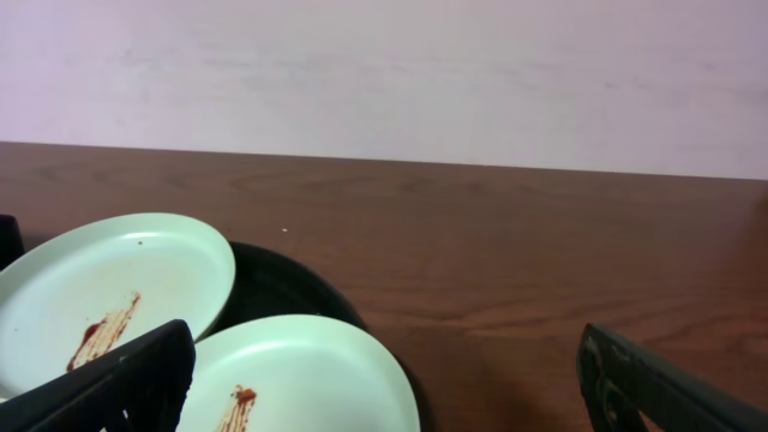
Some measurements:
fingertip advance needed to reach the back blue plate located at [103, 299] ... 185 millimeters.
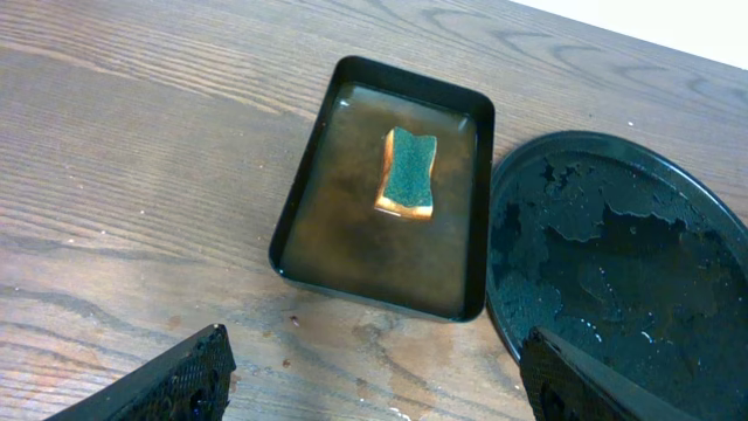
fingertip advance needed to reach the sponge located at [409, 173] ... 289 millimeters.
